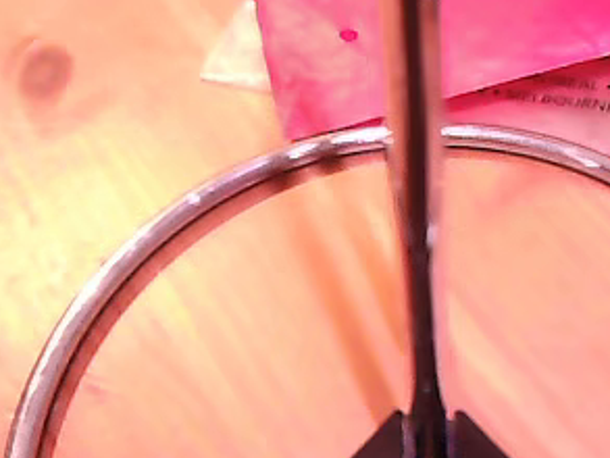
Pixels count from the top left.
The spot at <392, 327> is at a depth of 6.6 inches.
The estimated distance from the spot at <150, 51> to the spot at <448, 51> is 2.7 inches.
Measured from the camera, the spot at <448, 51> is 7.9 inches away.
